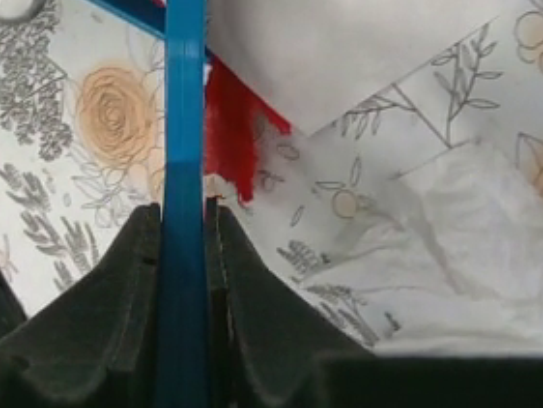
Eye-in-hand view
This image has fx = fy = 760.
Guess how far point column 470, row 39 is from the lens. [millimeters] About 213 millimeters from the camera.
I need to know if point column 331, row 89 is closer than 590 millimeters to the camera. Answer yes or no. Yes
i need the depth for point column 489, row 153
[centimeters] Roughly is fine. 22 centimeters, roughly.
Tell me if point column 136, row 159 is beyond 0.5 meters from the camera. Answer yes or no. No
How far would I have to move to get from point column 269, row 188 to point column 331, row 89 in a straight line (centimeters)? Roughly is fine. Approximately 4 centimeters.
